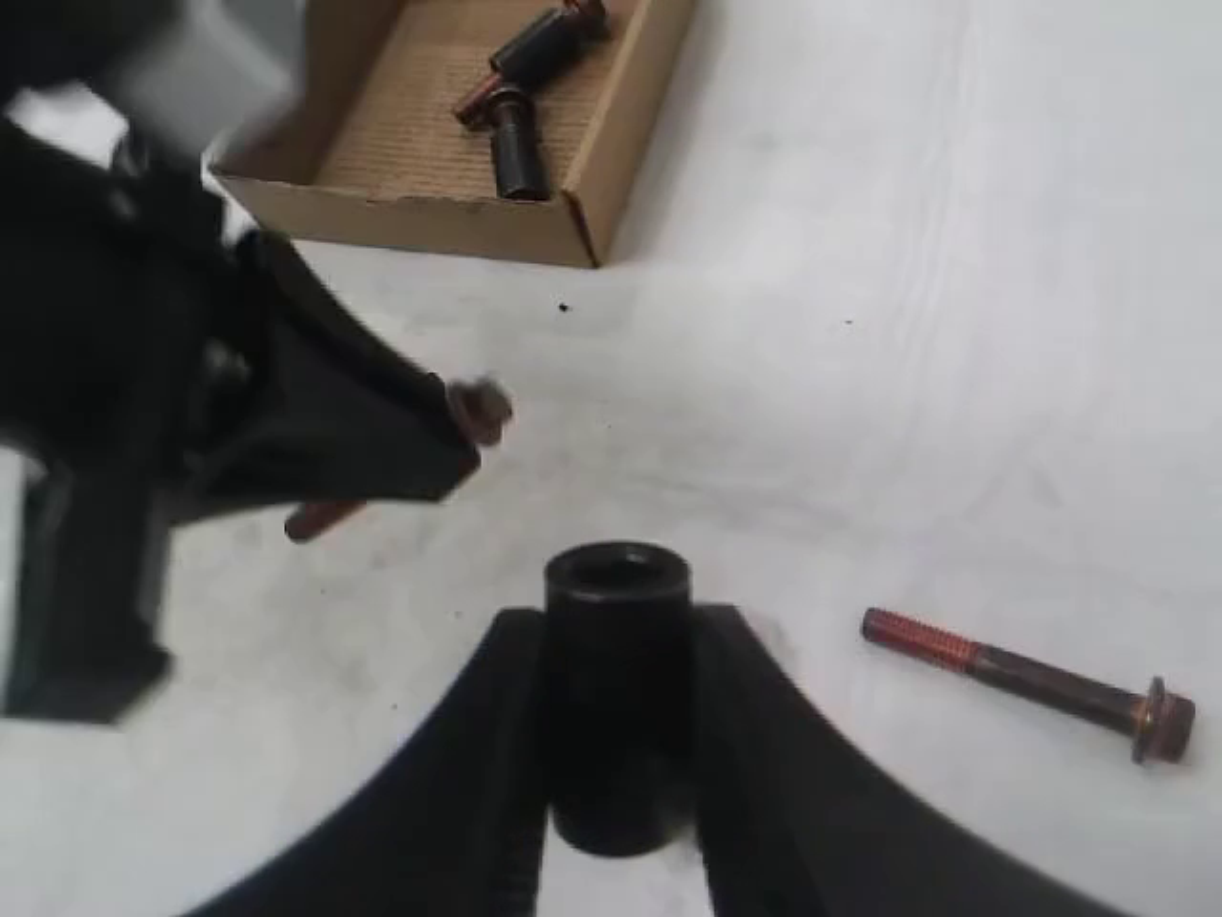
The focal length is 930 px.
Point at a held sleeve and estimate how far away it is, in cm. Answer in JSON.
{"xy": [615, 709], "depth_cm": 10.5}
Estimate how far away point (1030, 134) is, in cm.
32.1
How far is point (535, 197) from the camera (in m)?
0.351
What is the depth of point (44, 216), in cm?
15.3
